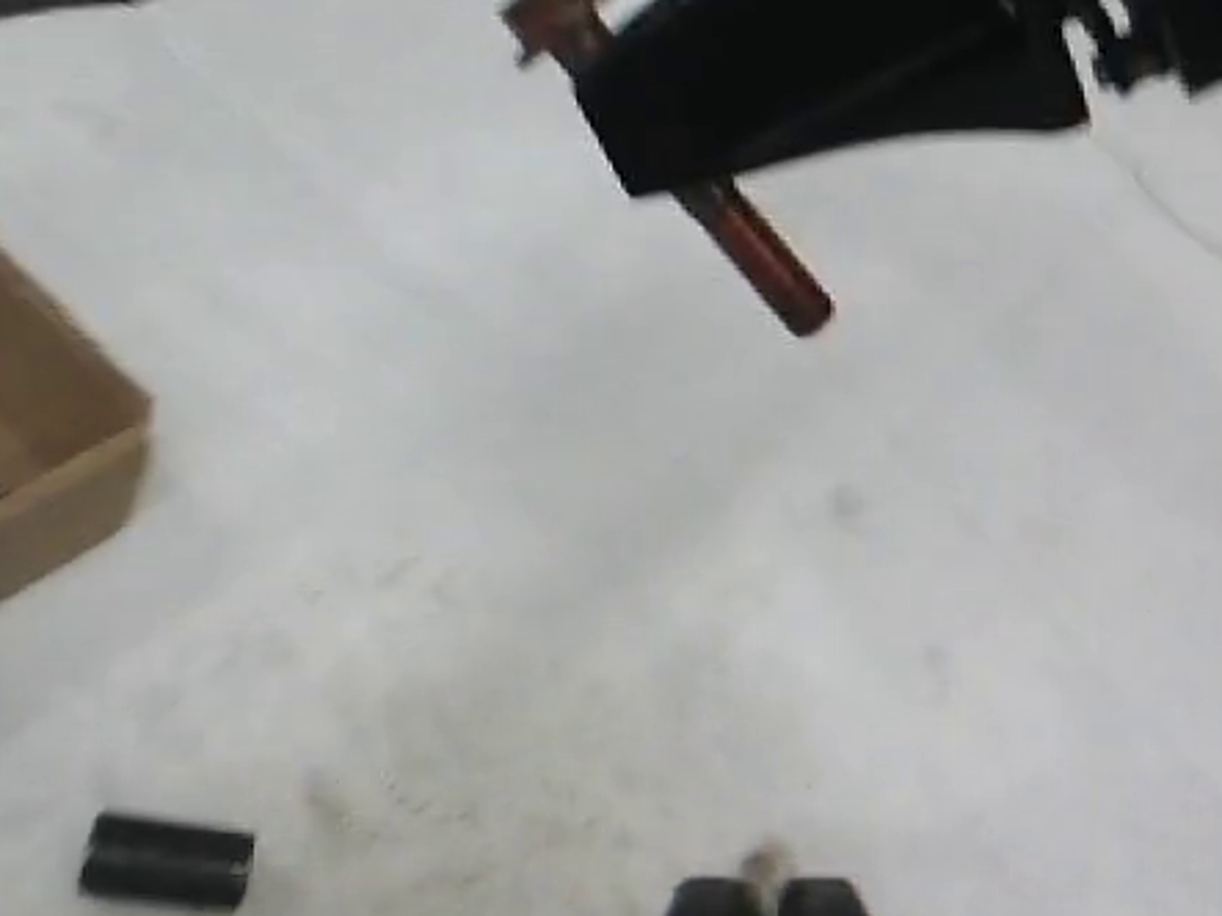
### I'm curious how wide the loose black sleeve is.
18 mm

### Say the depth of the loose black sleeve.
300 mm

